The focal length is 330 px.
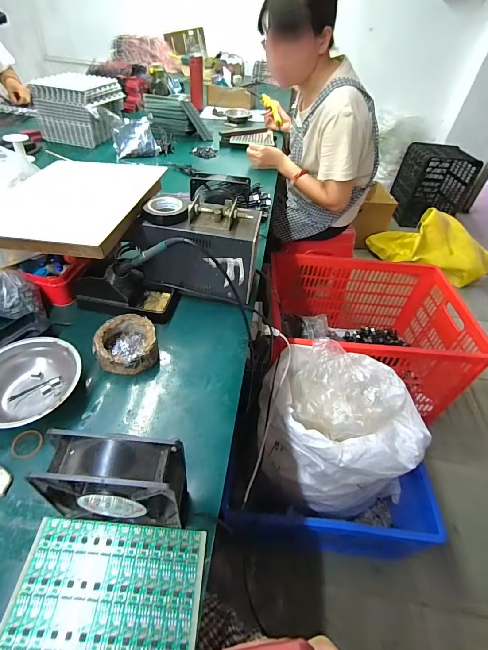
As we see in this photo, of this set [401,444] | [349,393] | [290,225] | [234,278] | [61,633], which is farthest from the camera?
[290,225]

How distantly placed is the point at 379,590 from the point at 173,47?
2.991m

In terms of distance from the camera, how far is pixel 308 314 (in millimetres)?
1471

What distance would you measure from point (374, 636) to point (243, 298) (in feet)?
2.983

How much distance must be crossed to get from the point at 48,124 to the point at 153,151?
14.68 inches

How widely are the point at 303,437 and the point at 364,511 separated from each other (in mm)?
518

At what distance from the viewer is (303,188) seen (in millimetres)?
1062

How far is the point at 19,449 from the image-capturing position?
1.260 feet

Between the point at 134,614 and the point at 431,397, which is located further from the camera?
the point at 431,397

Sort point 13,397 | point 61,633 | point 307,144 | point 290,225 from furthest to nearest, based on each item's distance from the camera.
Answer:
point 290,225 > point 307,144 > point 13,397 > point 61,633

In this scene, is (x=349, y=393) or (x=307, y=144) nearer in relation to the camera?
(x=349, y=393)

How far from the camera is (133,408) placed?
17.30 inches

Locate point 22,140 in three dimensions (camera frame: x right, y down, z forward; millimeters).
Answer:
(-682, -574, 955)

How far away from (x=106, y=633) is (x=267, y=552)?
0.710 m

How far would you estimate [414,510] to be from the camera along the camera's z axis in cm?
92.8

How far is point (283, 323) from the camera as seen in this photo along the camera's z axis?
115.9 centimetres

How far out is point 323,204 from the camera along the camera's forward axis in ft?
3.460

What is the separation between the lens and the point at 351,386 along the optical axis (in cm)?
83.1

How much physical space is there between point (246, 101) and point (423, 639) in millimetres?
2107

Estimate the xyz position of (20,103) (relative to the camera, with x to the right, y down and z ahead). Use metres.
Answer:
(-0.951, -0.950, 1.307)

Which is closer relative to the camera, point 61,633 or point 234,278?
point 61,633

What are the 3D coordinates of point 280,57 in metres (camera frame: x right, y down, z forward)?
(0.097, -0.722, 0.833)

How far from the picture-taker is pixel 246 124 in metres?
1.458
